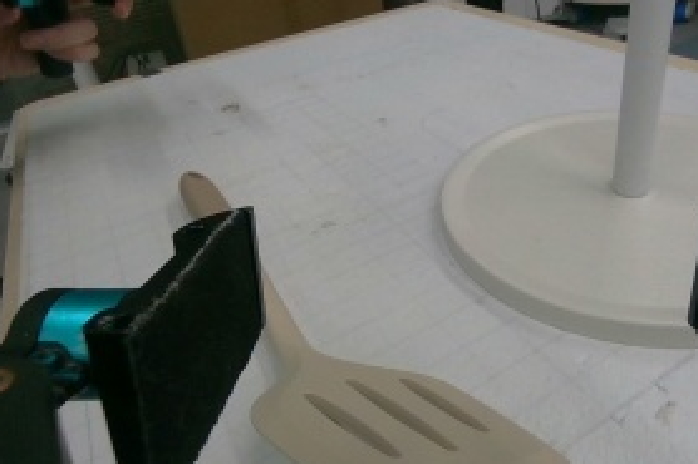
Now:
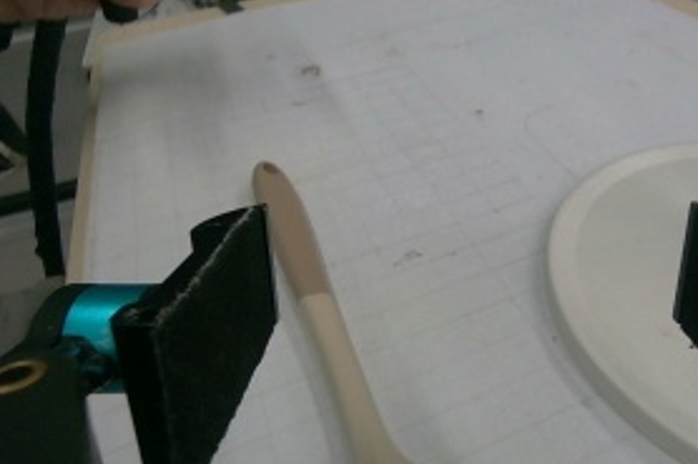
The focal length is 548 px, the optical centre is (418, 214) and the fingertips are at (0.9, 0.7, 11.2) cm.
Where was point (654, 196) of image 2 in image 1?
[530, 155]
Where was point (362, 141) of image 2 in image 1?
[280, 152]
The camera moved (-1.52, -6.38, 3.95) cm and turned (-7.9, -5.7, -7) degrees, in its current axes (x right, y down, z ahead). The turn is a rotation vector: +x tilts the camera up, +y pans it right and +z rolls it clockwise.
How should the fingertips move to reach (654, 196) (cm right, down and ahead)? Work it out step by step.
Match in image 1: (530, 155)
Lens distortion: small
Without the rotation = (530, 155) rotated by (7.9, 5.7, 7) degrees = (603, 93)
Disparity in y = 93 − 196 = -103 px
Pixels from centre = 93 − 214 = -121 px
Depth = (focal length × move down − pixels from centre × move ahead) ÷ disparity = (548 × (-6.38) − (-121) × 3.95) ÷ (-103) = (-3496.24 − (-477.95)) ÷ (-103) = -3018.29 ÷ (-103) = 29.3 cm
Right of the camera = (x − centre x) × depth ÷ focal length = (654 − 418) × 29.3 ÷ 548 = 12.6 cm
Down from the camera = (y − centre y) × depth ÷ focal length = (196 − 214) × 29.3 ÷ 548 = -1.0 cm
From the fingertips = (right, down, depth) − fingertips = (12.6, -1.0, 29.3) − (0.9, 0.7, 11.2) = (11.7, -1.7, 18.1) cm
Would closing now pinch that exact spot? no
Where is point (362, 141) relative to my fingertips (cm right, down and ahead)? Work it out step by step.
Match in image 1: (280, 152)
Lens distortion: small
Without the rotation = (280, 152) rotated by (7.9, 5.7, 7) degrees = (347, 62)
Disparity in y = 62 − 141 = -79 px
Pixels from centre = 62 − 214 = -152 px
Depth = (focal length × move down − pixels from centre × move ahead) ÷ disparity = (548 × (-6.38) − (-152) × 3.95) ÷ (-79) = (-3496.24 − (-600.4)) ÷ (-79) = -2895.84 ÷ (-79) = 36.7 cm
Right of the camera = (x − centre x) × depth ÷ focal length = (362 − 418) × 36.7 ÷ 548 = -3.8 cm
Down from the camera = (y − centre y) × depth ÷ focal length = (141 − 214) × 36.7 ÷ 548 = -4.9 cm
From the fingertips = (right, down, depth) − fingertips = (-3.8, -4.9, 36.7) − (0.9, 0.7, 11.2) = (-4.7, -5.6, 25.5) cm
Would closing now pinch that exact spot? no
